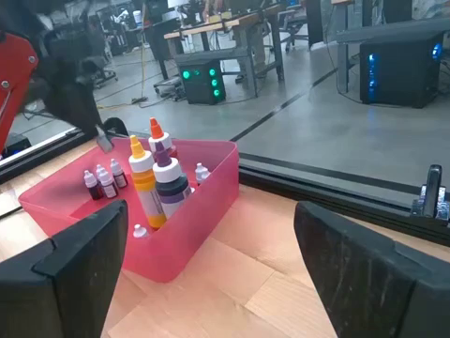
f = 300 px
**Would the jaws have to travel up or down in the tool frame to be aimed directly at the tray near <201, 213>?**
Down.

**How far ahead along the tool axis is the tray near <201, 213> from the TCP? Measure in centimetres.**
18.6 cm.

